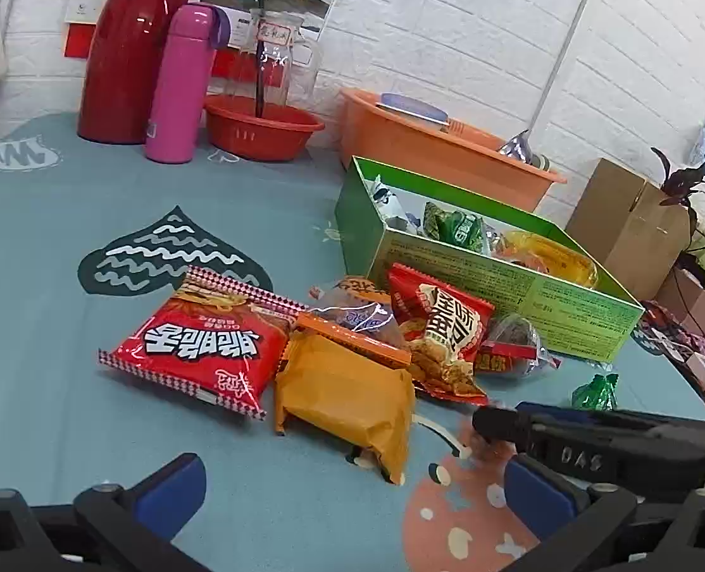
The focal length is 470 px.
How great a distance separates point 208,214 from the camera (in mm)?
437

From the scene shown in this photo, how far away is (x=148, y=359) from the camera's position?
8.76 inches

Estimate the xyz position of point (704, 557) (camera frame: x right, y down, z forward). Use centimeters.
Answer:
(5.8, 4.2, 5.1)

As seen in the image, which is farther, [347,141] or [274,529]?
[347,141]

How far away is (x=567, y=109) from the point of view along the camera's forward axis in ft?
2.769

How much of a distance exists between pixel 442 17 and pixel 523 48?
172 millimetres

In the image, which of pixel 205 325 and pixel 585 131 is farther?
pixel 585 131

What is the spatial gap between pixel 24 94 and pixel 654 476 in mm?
880

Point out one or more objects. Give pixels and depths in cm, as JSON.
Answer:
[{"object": "big red bag", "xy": [198, 346], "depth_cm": 23.6}, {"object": "teal patterned cloth", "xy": [27, 268], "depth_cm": 28.4}, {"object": "white brick-patterned wall", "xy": [440, 10], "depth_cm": 69.3}, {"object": "orange pack", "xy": [344, 402], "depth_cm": 23.5}]

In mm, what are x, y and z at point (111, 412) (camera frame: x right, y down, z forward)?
(-124, 61, 213)

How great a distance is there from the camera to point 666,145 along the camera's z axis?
0.936m

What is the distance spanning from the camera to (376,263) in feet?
1.119

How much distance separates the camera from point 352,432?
22.8 centimetres

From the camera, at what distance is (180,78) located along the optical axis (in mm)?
479

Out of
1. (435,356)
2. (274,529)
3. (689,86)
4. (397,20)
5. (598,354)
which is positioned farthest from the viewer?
(689,86)

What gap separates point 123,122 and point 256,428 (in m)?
0.493

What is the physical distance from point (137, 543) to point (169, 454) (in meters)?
0.152

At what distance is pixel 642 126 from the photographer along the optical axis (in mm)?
899
